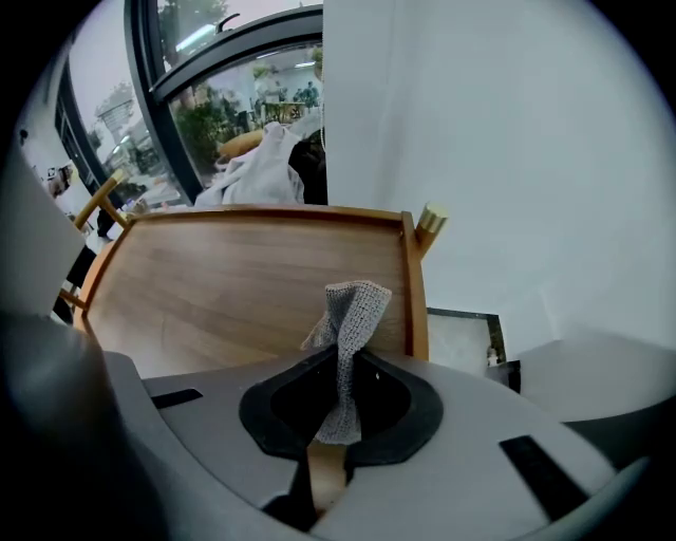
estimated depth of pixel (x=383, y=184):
11.4 inches
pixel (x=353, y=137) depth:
8.9 inches
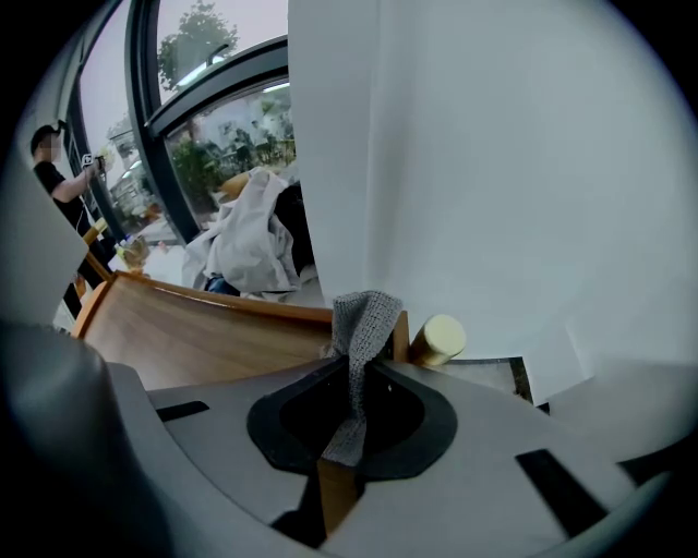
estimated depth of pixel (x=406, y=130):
5.6 inches
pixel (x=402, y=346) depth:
4.4 inches
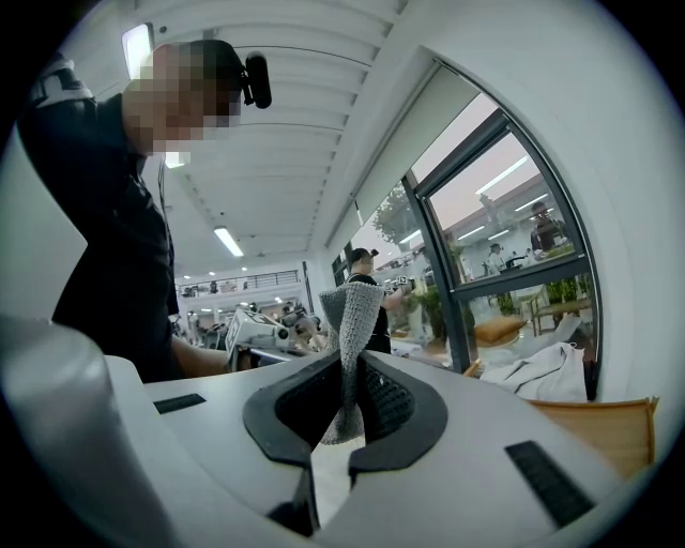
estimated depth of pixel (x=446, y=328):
41.1 inches
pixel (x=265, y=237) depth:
125.2 inches
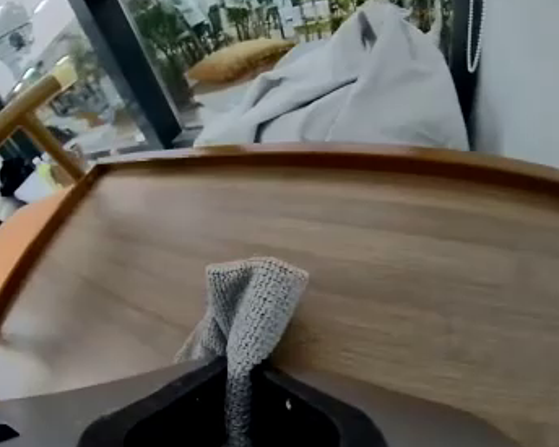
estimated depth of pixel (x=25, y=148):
51.3 inches
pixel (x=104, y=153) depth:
39.6 inches
